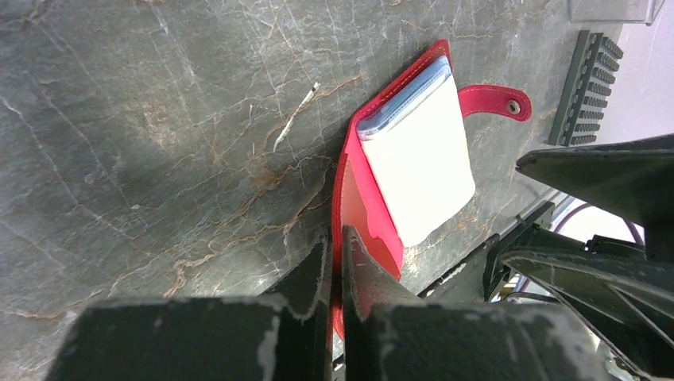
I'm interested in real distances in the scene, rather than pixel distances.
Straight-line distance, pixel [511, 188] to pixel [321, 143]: 27.9 centimetres.
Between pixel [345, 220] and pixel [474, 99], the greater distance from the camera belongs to pixel [474, 99].
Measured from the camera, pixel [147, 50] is 10.0 centimetres away.
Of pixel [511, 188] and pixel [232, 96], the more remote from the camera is pixel [511, 188].
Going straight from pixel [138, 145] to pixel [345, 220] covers 8.6 centimetres.
